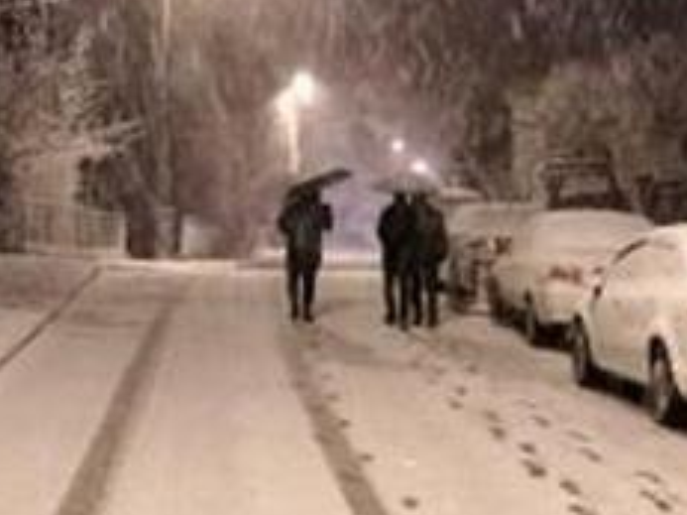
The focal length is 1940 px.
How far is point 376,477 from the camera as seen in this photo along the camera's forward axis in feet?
37.7

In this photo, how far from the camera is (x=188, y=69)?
62.4m

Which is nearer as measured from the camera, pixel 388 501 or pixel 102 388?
pixel 388 501

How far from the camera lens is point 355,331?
2215 centimetres

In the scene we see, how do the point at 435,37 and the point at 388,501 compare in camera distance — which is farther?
the point at 435,37

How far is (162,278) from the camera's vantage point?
3305cm

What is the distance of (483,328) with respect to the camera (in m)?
23.2

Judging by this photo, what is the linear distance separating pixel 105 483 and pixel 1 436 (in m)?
2.21

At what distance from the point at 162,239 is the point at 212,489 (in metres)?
33.2

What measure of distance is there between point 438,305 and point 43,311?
17.3ft

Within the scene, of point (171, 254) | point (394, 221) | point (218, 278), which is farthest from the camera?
point (171, 254)

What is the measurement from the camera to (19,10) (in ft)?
68.8

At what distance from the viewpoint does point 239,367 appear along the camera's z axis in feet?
58.5

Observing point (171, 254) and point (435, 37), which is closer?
point (171, 254)

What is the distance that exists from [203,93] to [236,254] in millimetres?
5359

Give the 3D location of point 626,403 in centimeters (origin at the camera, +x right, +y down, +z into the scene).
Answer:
(228, 117, 1574)

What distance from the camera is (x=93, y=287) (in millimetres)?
30006

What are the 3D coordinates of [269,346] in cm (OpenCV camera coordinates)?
(-77, 92, 2004)

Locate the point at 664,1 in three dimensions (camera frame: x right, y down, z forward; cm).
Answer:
(840, -670, 5064)

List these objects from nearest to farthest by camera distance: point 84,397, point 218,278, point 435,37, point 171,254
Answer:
1. point 84,397
2. point 218,278
3. point 171,254
4. point 435,37

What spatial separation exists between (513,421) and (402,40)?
185ft

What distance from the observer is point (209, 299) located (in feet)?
90.6

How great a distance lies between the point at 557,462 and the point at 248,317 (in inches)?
481
